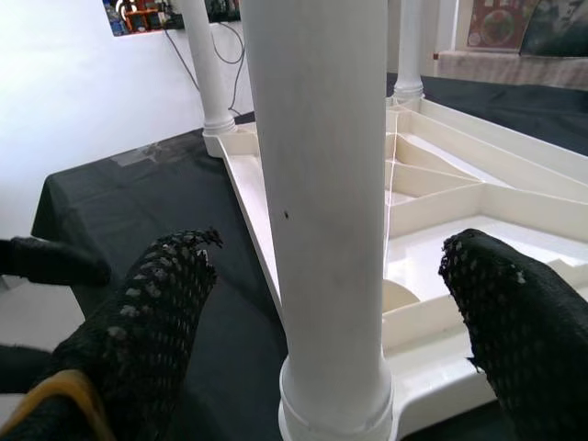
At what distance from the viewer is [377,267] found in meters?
0.12

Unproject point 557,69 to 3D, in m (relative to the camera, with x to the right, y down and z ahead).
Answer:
(0.613, -0.344, 0.871)

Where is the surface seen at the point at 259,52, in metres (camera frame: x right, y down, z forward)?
(-0.009, -0.041, 0.093)

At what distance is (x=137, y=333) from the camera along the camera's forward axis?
6.3 centimetres

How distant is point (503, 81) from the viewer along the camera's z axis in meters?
0.97

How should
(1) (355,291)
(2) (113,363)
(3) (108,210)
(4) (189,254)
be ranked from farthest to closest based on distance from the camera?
(3) (108,210) > (1) (355,291) > (4) (189,254) > (2) (113,363)

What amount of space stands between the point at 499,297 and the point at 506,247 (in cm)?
1.4

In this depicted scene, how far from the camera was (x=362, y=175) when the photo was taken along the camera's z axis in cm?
10.2

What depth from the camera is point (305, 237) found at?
0.11 metres

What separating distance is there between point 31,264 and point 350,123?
0.684ft

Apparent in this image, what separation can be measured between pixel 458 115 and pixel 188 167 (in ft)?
1.32

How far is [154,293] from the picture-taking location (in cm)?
7.1

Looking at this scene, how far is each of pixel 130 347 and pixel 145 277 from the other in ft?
0.05

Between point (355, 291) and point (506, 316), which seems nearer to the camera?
point (506, 316)

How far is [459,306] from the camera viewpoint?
9.1cm

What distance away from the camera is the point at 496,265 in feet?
0.25

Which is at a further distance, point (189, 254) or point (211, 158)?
point (211, 158)

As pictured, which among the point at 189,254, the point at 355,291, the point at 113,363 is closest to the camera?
the point at 113,363

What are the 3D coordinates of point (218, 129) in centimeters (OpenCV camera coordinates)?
(-11.4, -12.9, 55.1)

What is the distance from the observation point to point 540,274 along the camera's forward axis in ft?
0.24

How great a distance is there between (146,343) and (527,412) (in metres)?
0.07

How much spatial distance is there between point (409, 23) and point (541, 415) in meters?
0.58

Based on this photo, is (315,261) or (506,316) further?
(315,261)
